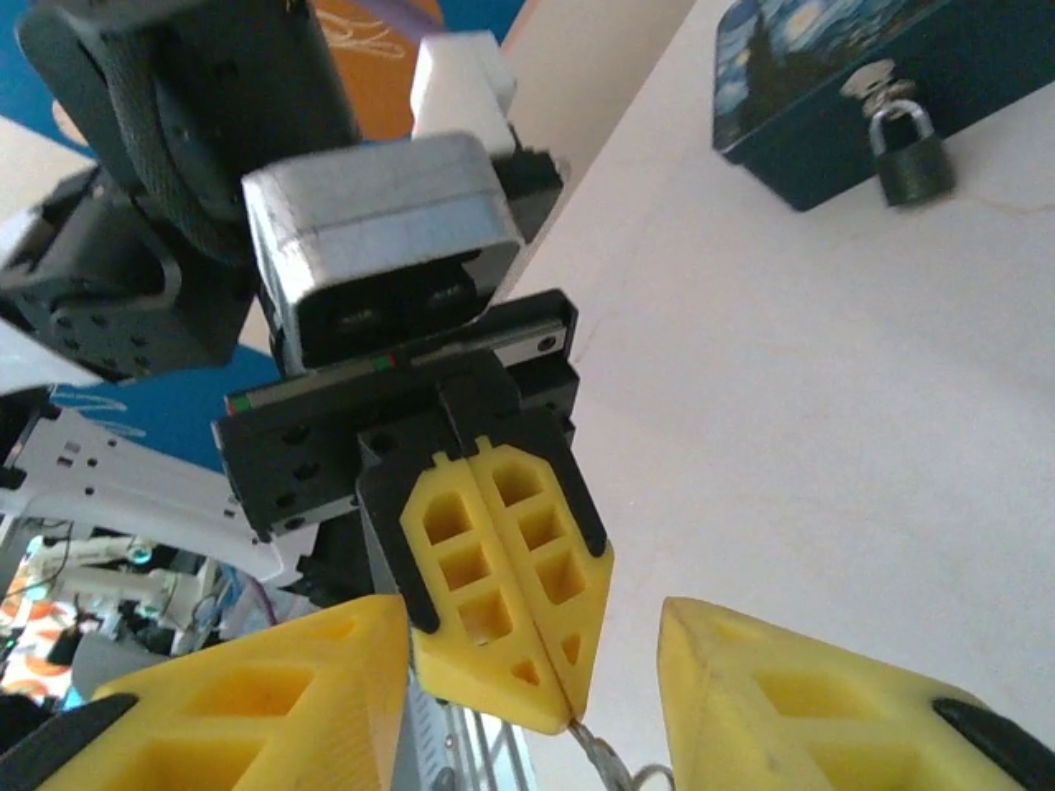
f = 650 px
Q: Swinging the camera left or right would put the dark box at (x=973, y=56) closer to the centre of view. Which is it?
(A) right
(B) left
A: A
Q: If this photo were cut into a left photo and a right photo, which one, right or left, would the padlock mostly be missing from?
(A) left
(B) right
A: A
